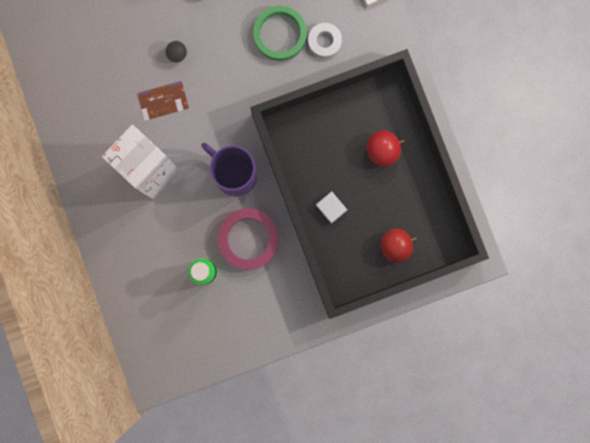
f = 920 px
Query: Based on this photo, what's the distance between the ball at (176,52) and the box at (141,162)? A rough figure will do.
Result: Measured point to point, the ball at (176,52) and the box at (141,162) are 28 cm apart.
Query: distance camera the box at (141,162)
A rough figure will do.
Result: Measured from the camera, the box at (141,162) is 149 cm away.
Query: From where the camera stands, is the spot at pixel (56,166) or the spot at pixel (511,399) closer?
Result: Of the spot at pixel (56,166) and the spot at pixel (511,399), nearest the camera position is the spot at pixel (56,166).
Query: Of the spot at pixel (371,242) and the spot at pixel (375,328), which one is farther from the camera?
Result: Between the spot at pixel (375,328) and the spot at pixel (371,242), the object deeper in the scene is the spot at pixel (375,328).
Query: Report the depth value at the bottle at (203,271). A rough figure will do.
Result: The picture puts the bottle at (203,271) at a depth of 159 cm.
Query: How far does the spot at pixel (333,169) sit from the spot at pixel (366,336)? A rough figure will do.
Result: distance from the spot at pixel (366,336) to the spot at pixel (333,169) is roughly 83 cm
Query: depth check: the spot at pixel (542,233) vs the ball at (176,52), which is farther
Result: When the spot at pixel (542,233) and the ball at (176,52) are compared by camera distance, the farther is the spot at pixel (542,233).
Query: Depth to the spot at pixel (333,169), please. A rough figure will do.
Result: Along the camera's viewing axis, the spot at pixel (333,169) is 170 cm out.
